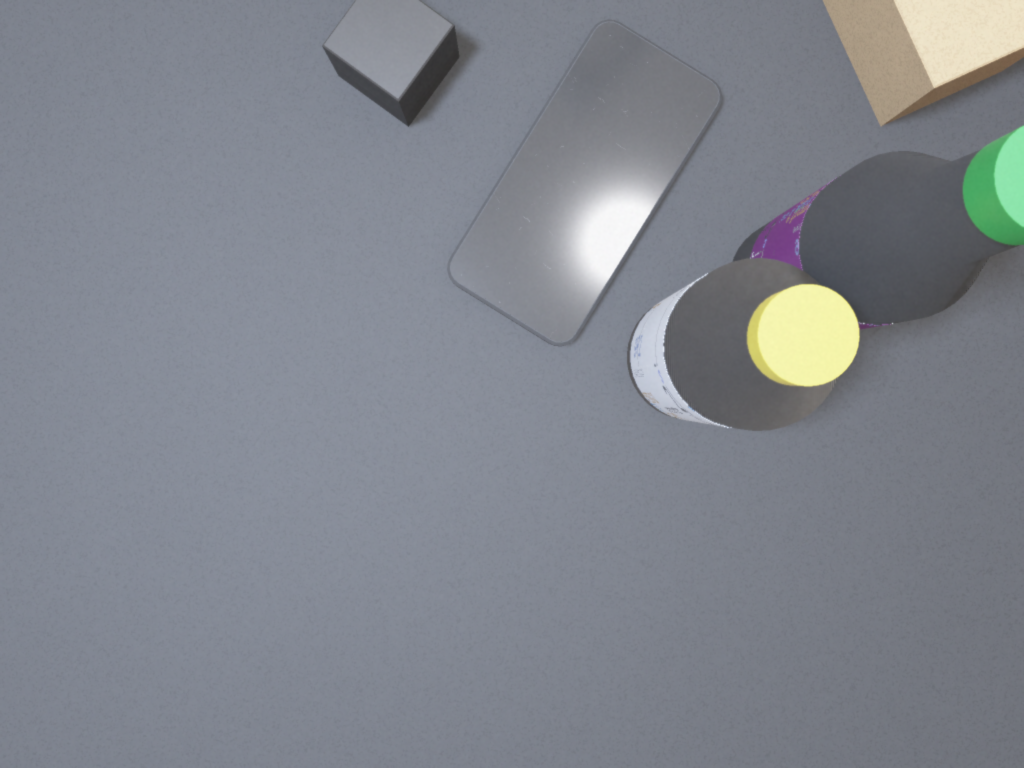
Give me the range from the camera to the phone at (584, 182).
I'd estimate 46.6 centimeters.
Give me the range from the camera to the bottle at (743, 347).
I'd estimate 30.5 centimeters.
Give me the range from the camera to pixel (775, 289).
I'd estimate 31.1 centimeters.
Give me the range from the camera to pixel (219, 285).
I'd estimate 47.4 centimeters.
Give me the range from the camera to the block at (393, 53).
I'd estimate 43.1 centimeters.
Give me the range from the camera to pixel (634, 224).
I'd estimate 46.6 centimeters.
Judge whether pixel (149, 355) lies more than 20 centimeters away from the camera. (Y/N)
Y
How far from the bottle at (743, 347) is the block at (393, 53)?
They're about 22.6 centimeters apart.
